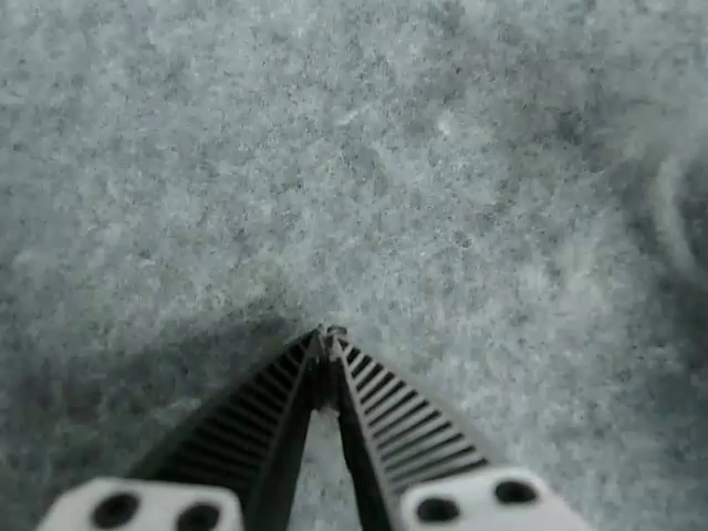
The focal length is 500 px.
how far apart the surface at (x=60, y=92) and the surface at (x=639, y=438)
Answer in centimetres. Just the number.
20.2
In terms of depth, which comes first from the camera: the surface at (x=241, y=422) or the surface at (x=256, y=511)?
surface at (x=256, y=511)
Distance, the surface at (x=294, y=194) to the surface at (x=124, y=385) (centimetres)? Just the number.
7.3
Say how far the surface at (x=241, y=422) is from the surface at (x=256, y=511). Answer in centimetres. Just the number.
2.4
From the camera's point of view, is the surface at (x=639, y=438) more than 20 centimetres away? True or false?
False.
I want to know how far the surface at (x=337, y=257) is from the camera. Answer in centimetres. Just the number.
14.7
